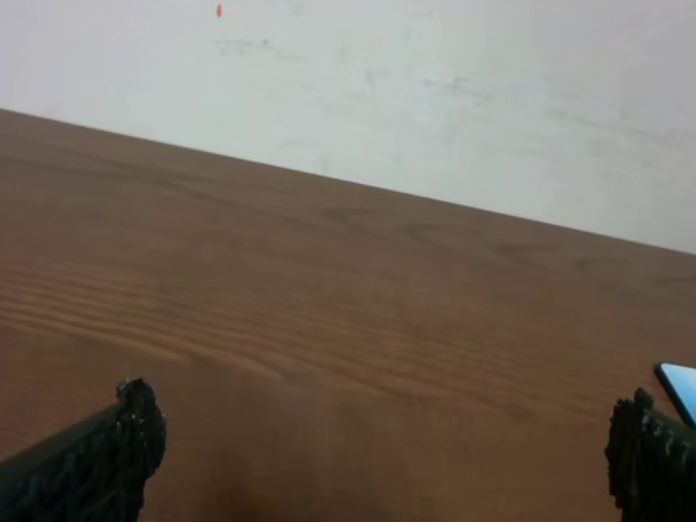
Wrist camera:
What's the depth of the surface at <469, 76> in this frame? -> 0.533 m
Which one is more in the foreground, the surface at <45, 158> or the surface at <643, 366>? -> the surface at <643, 366>
What's the depth to the surface at <474, 273>? -> 0.477 m
Quick one: the surface at <659, 442> nearer the lens than the surface at <157, 297>? -> yes
Give me the range from the camera to the surface at <628, 460>. -> 0.086 m
Give the 3D distance separating the surface at <45, 158> and the surface at <474, 273>. -> 0.468 m
Next, the distance between the surface at <157, 297> and the surface at <628, 460>. -> 0.343 m
